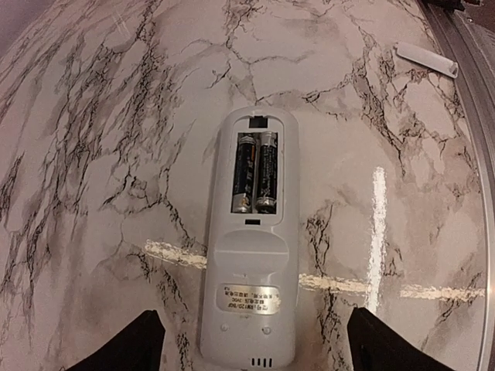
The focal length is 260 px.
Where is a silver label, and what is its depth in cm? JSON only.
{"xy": [234, 297], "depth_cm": 10.6}
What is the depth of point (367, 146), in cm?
15.2
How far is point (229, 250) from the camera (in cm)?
11.5
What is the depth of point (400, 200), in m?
0.137
